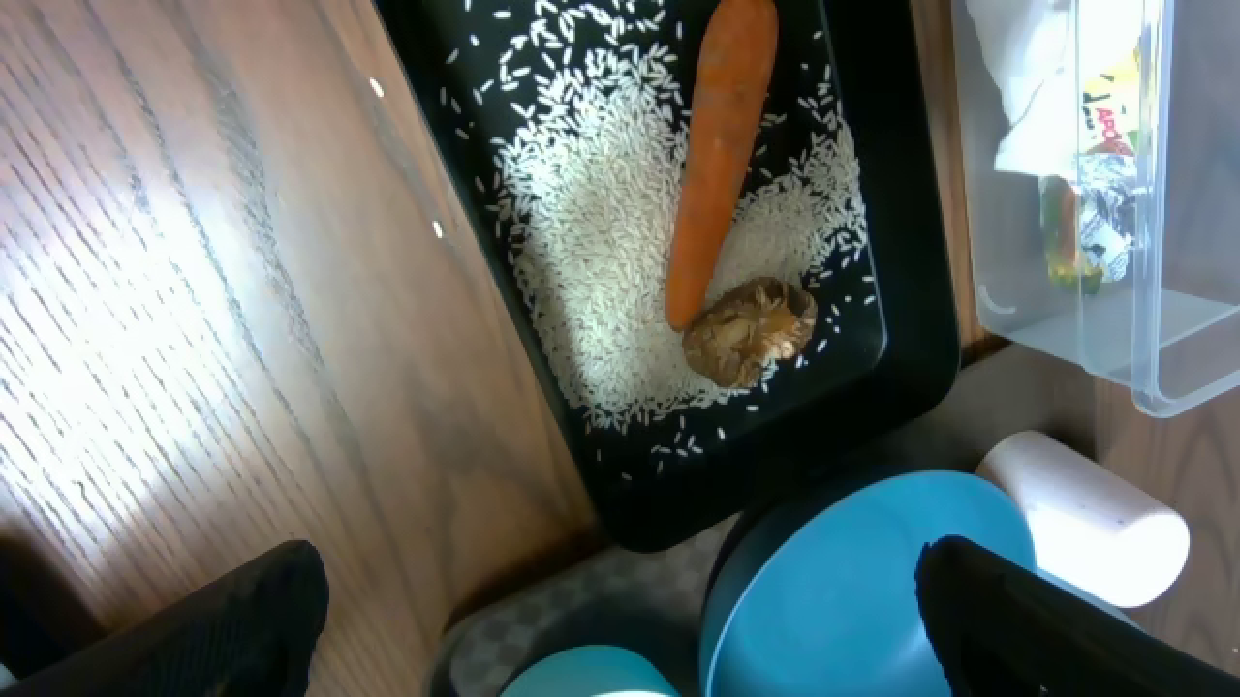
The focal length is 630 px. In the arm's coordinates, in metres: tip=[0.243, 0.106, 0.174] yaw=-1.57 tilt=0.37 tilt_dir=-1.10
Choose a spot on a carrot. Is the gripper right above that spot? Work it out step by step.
Carrot: at (743, 31)
Going straight down, the gripper lands at: (478, 309)
Error right in the picture ≈ 0.099 m
Error up in the picture ≈ 0.107 m
Picture right, in the arm's axes = (cos(yaw), sin(yaw)) = (cos(-1.57), sin(-1.57)) = (0.001, -1.000)
Picture up, in the arm's axes = (-sin(yaw), cos(yaw)) = (1.000, 0.001)
Move = error right · picture right + error up · picture up = 0.099 · (0.001, -1.000) + 0.107 · (1.000, 0.001) = (0.107, -0.099) m
Goal = tip + move = (0.243, 0.106) + (0.107, -0.099) = (0.350, 0.007) m
Distance to move = √(0.107² + (-0.099)²) = 0.146 m
Lined up (within 0.02 m)? 0.146 ≥ 0.02, so no
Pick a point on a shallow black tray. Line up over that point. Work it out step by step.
Shallow black tray: at (880, 378)
Going straight down, the gripper lands at: (478, 309)
Error right in the picture ≈ 0.202 m
Error up in the picture ≈ -0.047 m
Picture right, in the arm's axes = (cos(yaw), sin(yaw)) = (cos(-1.57), sin(-1.57)) = (0.001, -1.000)
Picture up, in the arm's axes = (-sin(yaw), cos(yaw)) = (1.000, 0.001)
Move = error right · picture right + error up · picture up = 0.202 · (0.001, -1.000) + (-0.047) · (1.000, 0.001) = (-0.047, -0.202) m
Goal = tip + move = (0.243, 0.106) + (-0.047, -0.202) = (0.196, -0.096) m
Distance to move = √((-0.047)² + (-0.202)²) = 0.207 m
Lined up already (within 0.02 m)? 0.207 ≥ 0.02, so no
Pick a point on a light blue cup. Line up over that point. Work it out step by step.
Light blue cup: at (810, 622)
Going straight down, the gripper lands at: (478, 309)
Error right in the picture ≈ 0.181 m
Error up in the picture ≈ -0.202 m
Picture right, in the arm's axes = (cos(yaw), sin(yaw)) = (cos(-1.57), sin(-1.57)) = (0.001, -1.000)
Picture up, in the arm's axes = (-sin(yaw), cos(yaw)) = (1.000, 0.001)
Move = error right · picture right + error up · picture up = 0.181 · (0.001, -1.000) + (-0.202) · (1.000, 0.001) = (-0.202, -0.181) m
Goal = tip + move = (0.243, 0.106) + (-0.202, -0.181) = (0.041, -0.075) m
Distance to move = √((-0.202)² + (-0.181)²) = 0.271 m
Lined up already (within 0.02 m)? 0.271 ≥ 0.02, so no
